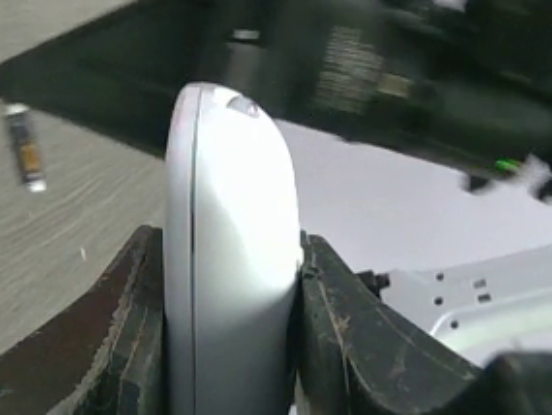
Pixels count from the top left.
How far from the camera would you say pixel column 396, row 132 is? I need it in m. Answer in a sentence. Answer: It's roughly 0.281 m from the lens.
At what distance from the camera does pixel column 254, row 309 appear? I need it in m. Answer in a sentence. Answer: It's 0.104 m away.
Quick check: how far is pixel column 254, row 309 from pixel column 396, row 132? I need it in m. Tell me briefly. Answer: Just about 0.188 m.
